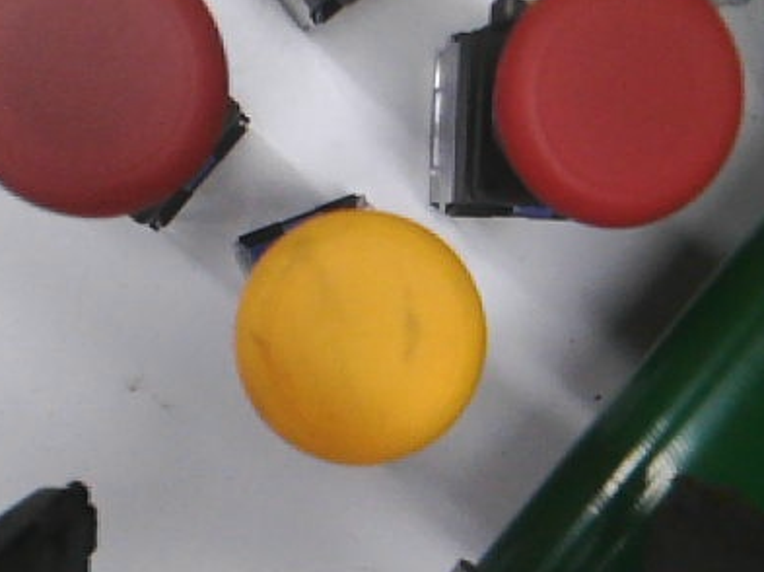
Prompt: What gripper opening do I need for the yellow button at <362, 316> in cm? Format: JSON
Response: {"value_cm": 4}

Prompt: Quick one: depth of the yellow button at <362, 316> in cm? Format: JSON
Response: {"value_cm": 14}

